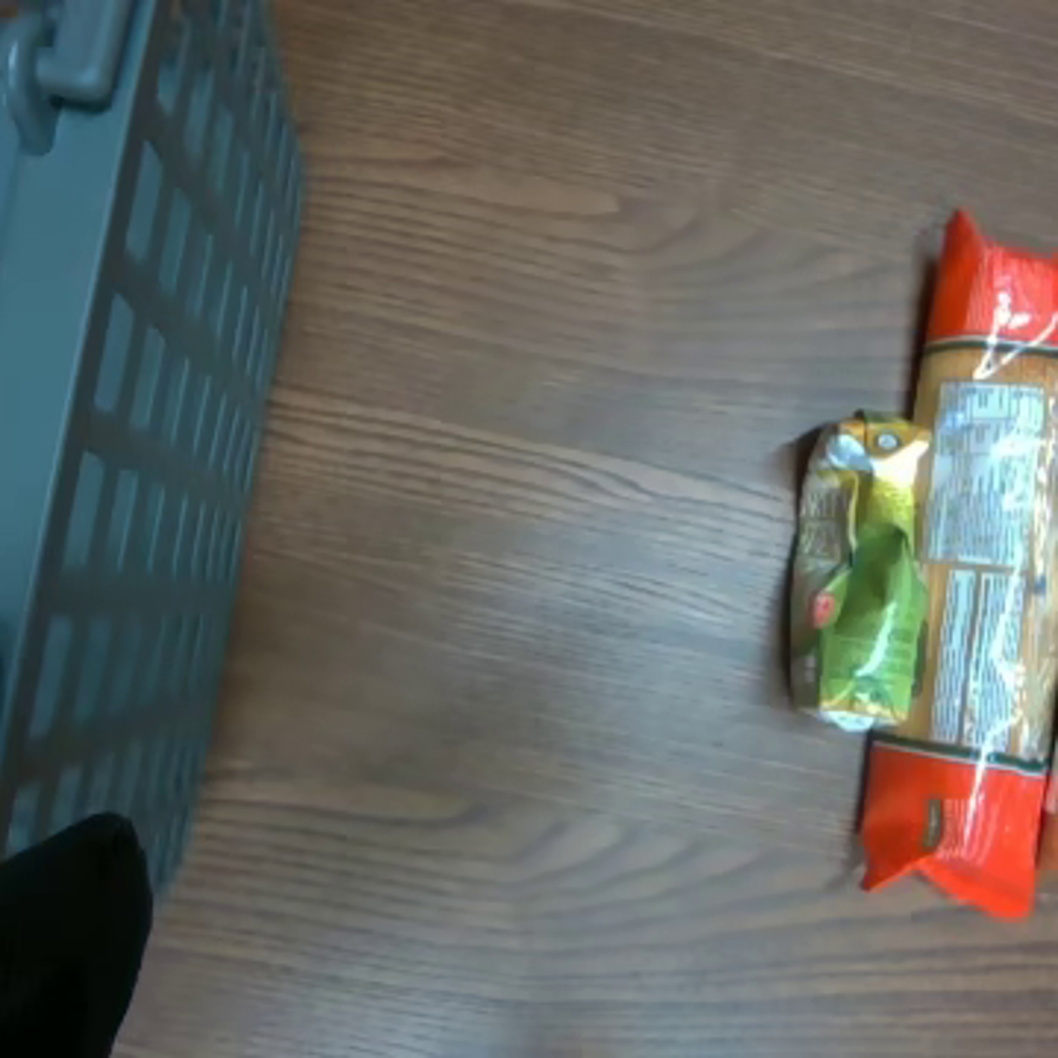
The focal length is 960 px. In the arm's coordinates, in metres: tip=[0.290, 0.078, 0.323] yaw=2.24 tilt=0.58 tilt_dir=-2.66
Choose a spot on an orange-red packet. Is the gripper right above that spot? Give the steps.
Orange-red packet: at (1003, 383)
Going straight down, the gripper lands at: (537, 689)
Offset right in the picture ~ 0.201 m
Offset up in the picture ~ 0.136 m
Picture right, in the arm's axes = (cos(yaw), sin(yaw)) = (cos(2.24), sin(2.24)) = (-0.620, 0.784)
Picture up, in the arm's axes = (-sin(yaw), cos(yaw)) = (-0.784, -0.620)
Move = offset right * picture right + offset up * picture up = 0.201 * (-0.620, 0.784) + 0.136 * (-0.784, -0.620) = (-0.231, 0.073) m
New position = tip + move = (0.290, 0.078) + (-0.231, 0.073) = (0.059, 0.151) m
Distance to move = sqrt((-0.231)**2 + 0.073**2) = 0.242 m
Lined up (within 0.02 m)? 0.242 >= 0.02, so no
